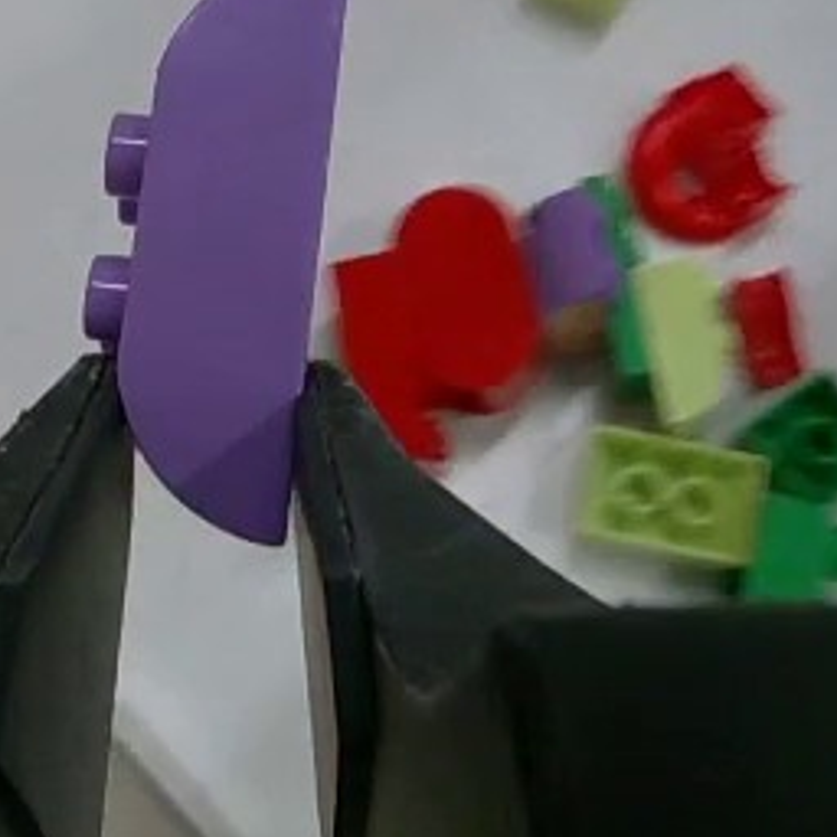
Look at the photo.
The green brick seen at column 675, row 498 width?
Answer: About 3.1cm.
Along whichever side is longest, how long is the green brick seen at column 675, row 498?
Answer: About 4.5cm.
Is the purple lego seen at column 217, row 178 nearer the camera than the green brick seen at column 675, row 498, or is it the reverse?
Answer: The purple lego.
